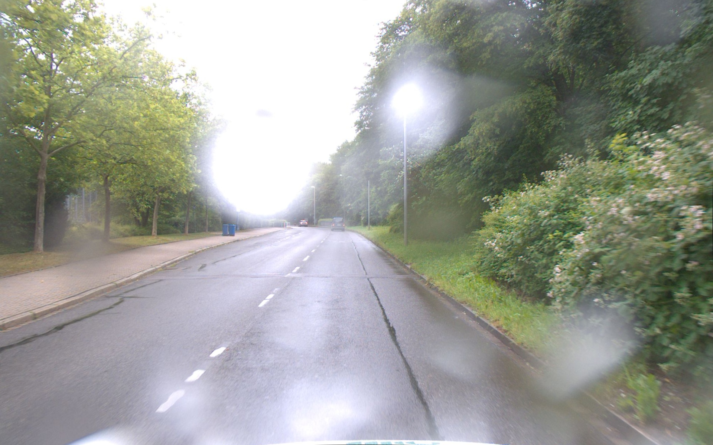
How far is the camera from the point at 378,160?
36337 mm

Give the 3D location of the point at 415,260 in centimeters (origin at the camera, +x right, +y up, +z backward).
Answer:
(179, -133, -2026)

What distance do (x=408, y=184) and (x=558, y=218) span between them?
20.7m

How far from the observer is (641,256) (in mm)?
5209

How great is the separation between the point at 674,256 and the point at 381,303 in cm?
657

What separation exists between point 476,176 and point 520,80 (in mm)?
4056

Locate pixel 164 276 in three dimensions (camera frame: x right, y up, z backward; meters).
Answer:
(-5.53, -1.54, -16.75)

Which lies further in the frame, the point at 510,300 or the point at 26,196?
the point at 26,196

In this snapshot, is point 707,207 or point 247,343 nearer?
point 707,207

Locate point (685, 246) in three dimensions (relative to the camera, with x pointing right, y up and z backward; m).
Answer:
(2.63, -0.22, -4.87)

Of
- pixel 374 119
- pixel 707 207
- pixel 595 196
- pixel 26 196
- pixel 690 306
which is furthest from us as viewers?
pixel 374 119

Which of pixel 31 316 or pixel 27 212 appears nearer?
pixel 31 316

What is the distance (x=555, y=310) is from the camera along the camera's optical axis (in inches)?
308

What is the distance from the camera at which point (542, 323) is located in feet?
23.7

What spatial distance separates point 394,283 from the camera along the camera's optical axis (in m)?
14.6

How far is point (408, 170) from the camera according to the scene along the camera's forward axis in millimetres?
29209

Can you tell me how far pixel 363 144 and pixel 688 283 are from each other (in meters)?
33.2

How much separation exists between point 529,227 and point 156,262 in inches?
629

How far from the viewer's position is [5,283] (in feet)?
44.7

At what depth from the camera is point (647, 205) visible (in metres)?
5.60

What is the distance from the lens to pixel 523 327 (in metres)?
7.43

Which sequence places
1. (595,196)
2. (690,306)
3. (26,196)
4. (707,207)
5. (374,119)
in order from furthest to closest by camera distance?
1. (374,119)
2. (26,196)
3. (595,196)
4. (690,306)
5. (707,207)

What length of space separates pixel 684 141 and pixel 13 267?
17.3 metres
